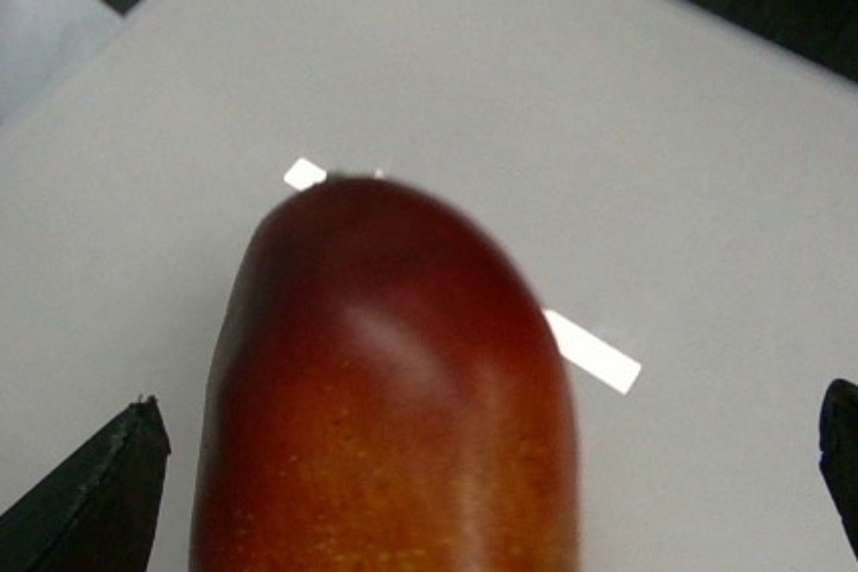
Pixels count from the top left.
lateral offset of the mango at [387, 454] from the gripper fingers? (in cm) Answer in JSON. Use signs: + is right.
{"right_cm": -1.3}

In the hand cam, gripper up or down to aim squarely at the mango at [387, 454]? Answer in JSON.
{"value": "down"}

